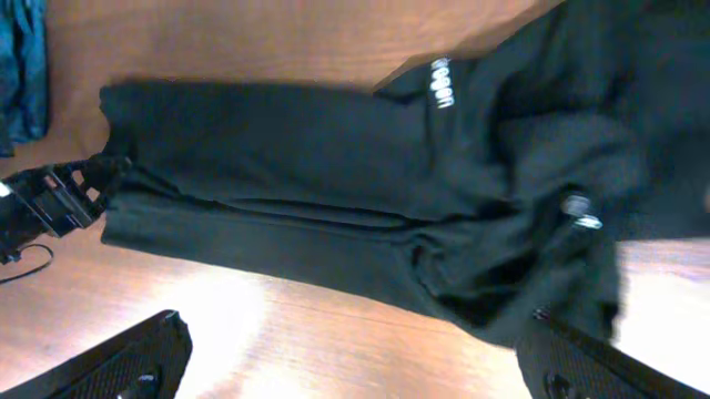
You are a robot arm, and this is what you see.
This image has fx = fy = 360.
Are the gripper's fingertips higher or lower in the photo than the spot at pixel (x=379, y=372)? The gripper's fingertips are higher in the photo.
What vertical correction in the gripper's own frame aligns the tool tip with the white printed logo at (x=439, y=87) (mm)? It's 33 millimetres up.
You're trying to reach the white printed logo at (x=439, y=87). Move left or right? From what I can see, right.
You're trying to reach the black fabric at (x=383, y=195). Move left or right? From what I can see, right.
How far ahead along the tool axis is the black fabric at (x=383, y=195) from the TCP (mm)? The black fabric at (x=383, y=195): 224 millimetres.
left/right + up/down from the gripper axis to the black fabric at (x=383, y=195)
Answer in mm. Move 27 millimetres right and 61 millimetres down.
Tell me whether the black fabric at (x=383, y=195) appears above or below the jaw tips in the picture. In the picture, the black fabric at (x=383, y=195) is above the jaw tips.
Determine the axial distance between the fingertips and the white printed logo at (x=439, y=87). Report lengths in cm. Something like 22.6 centimetres.
